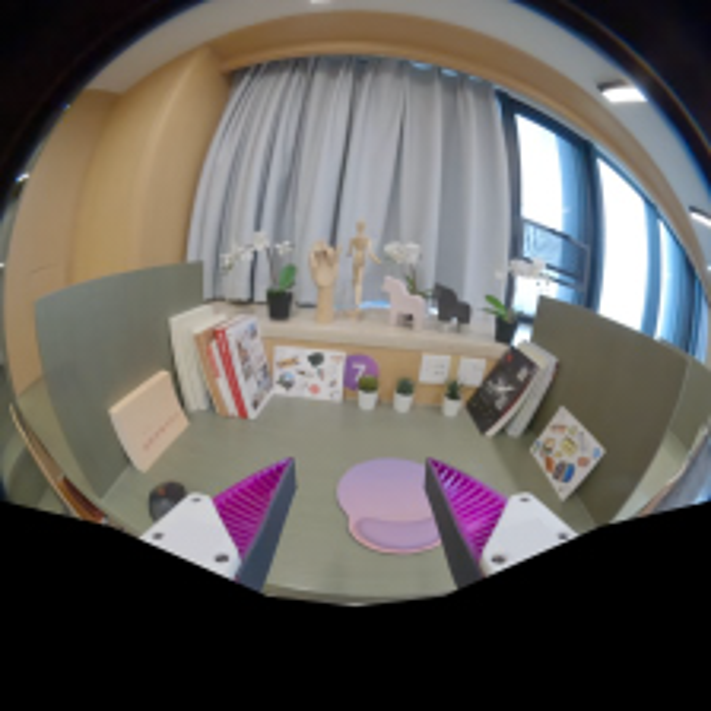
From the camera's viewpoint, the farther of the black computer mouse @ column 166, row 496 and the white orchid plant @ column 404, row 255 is the white orchid plant.
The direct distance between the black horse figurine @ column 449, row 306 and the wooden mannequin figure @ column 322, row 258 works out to 416 millimeters.
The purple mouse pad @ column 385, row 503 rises 20 millimeters from the tabletop.
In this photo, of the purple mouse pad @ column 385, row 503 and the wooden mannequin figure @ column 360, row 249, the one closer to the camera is the purple mouse pad.
